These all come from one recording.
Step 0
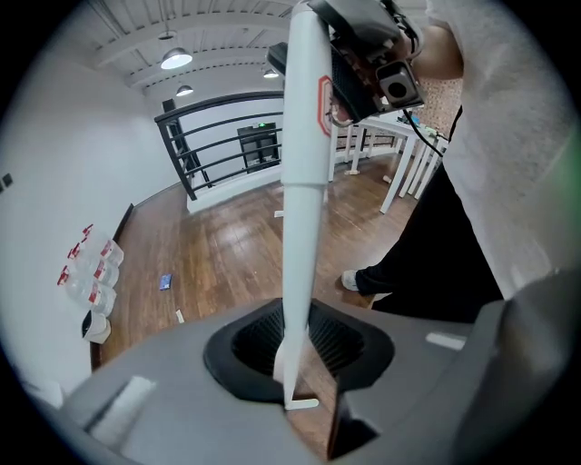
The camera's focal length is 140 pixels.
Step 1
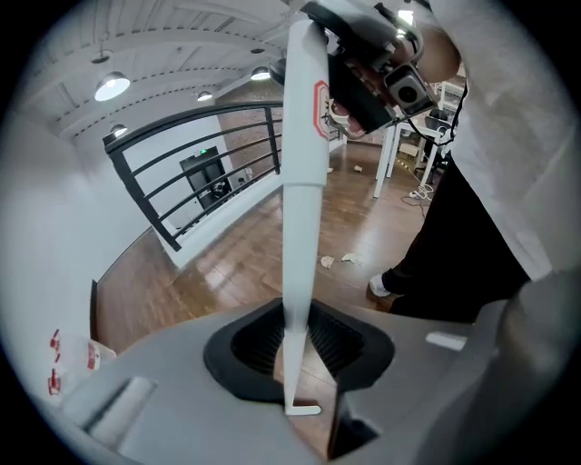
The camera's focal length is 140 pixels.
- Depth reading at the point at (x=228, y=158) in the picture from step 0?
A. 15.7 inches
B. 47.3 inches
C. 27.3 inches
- B
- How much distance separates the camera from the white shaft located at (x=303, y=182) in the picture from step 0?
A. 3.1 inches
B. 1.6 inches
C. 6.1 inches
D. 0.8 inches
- A
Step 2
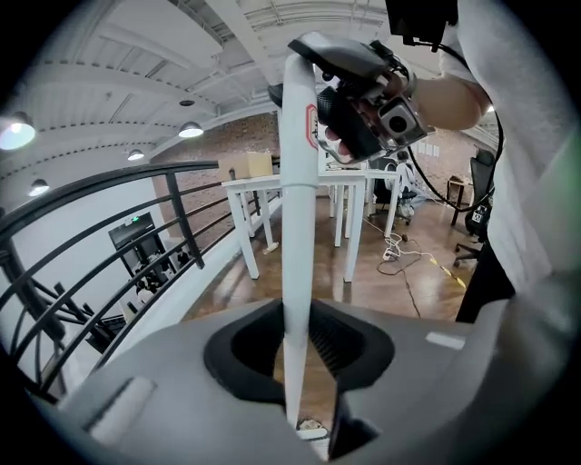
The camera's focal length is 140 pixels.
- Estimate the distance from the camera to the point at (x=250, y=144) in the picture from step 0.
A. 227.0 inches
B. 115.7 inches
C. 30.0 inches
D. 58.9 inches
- A
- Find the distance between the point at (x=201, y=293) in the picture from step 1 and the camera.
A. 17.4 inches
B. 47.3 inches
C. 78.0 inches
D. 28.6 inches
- D
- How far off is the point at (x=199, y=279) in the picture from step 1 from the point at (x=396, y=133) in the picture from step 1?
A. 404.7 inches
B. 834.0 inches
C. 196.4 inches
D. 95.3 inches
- D
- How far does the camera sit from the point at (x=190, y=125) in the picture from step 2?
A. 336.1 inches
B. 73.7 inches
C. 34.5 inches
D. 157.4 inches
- B
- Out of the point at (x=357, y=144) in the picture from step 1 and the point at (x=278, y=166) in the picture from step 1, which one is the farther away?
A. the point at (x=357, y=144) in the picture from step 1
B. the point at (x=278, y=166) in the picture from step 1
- A
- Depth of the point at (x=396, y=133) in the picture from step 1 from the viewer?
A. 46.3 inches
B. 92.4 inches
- A
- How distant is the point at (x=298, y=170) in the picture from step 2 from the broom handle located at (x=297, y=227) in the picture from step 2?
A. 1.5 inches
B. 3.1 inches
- A
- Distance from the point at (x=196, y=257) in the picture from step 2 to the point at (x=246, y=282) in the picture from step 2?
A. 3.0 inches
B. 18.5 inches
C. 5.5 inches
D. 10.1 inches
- B
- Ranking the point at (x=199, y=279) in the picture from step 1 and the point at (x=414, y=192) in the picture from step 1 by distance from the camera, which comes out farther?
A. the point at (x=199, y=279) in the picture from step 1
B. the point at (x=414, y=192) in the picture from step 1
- B
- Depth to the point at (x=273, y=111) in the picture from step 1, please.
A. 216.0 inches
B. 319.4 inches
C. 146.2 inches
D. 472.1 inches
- C
